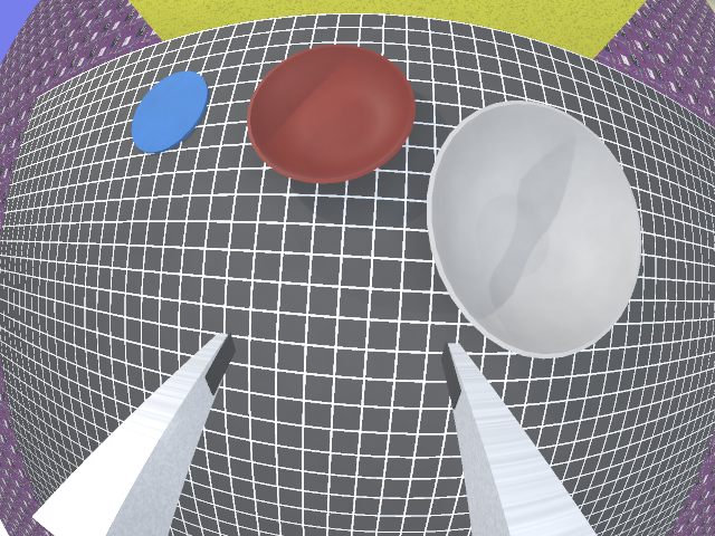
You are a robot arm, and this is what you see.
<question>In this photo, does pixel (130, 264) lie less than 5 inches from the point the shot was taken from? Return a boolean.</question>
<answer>false</answer>
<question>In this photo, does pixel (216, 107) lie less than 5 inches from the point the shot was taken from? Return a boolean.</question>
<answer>false</answer>
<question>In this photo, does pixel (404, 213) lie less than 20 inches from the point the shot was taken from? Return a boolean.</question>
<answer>true</answer>
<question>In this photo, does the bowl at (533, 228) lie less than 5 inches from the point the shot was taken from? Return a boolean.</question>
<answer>false</answer>
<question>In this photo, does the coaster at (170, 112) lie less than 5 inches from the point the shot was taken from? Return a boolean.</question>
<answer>false</answer>
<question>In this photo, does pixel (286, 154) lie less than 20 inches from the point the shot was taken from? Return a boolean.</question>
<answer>true</answer>
